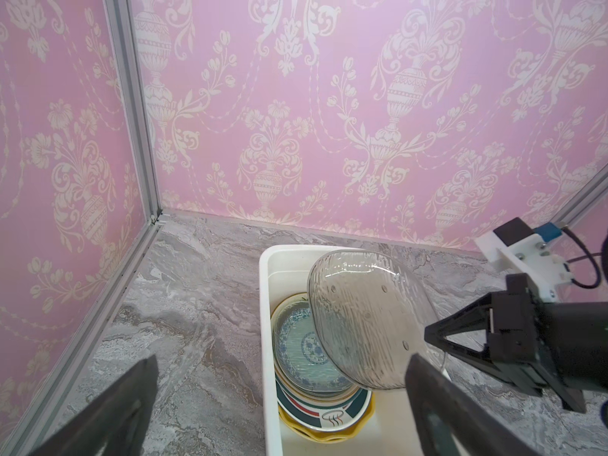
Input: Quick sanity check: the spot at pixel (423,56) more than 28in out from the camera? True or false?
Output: false
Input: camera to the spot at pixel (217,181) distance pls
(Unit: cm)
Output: 69.8
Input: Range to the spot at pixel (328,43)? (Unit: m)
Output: 0.530
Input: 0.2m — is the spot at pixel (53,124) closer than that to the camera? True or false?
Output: false
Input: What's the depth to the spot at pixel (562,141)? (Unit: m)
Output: 0.699
